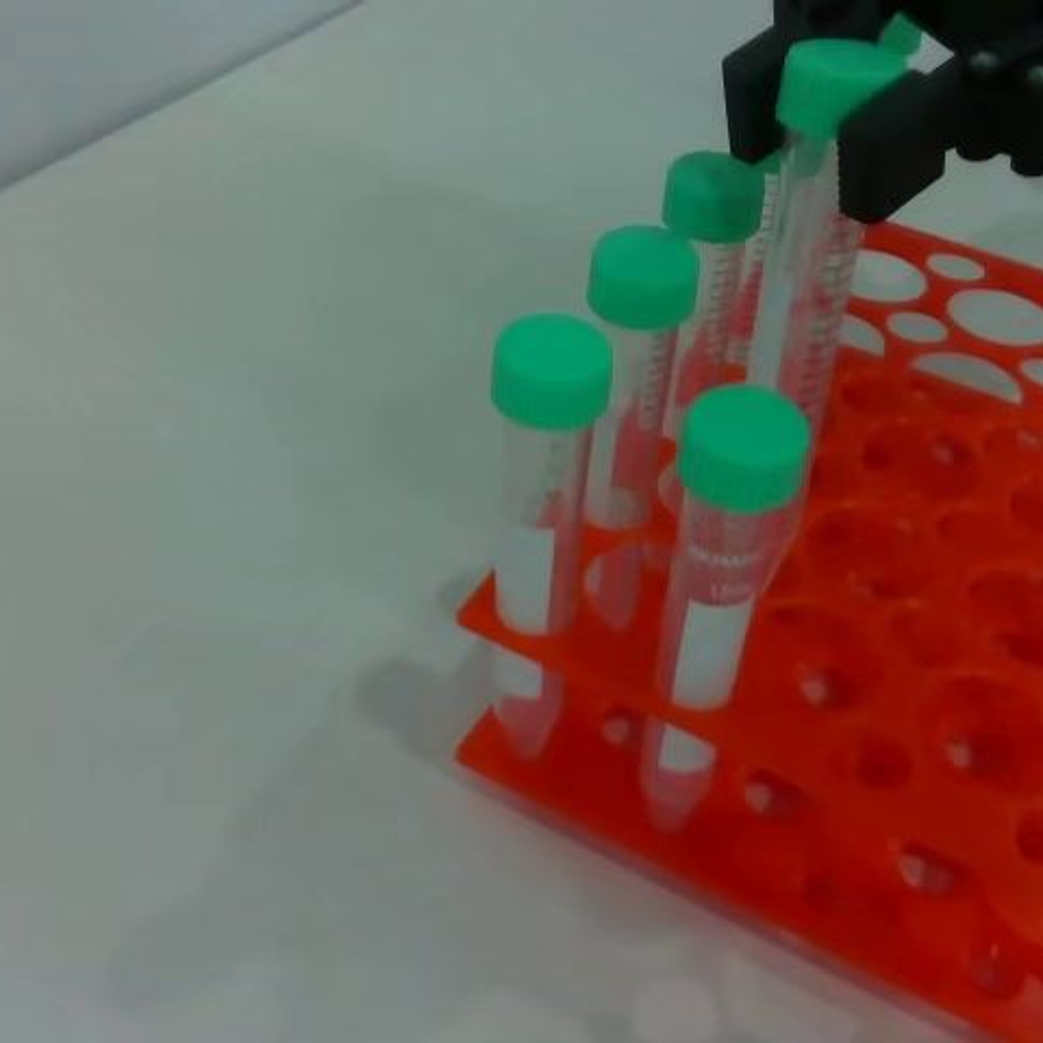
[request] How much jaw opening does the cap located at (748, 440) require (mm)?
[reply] ~19 millimeters.
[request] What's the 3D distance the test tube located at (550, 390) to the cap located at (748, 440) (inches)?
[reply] ~1.3 inches.
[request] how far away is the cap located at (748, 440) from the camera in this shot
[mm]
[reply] ~209 millimeters.
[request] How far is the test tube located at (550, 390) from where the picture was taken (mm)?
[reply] ~219 millimeters.
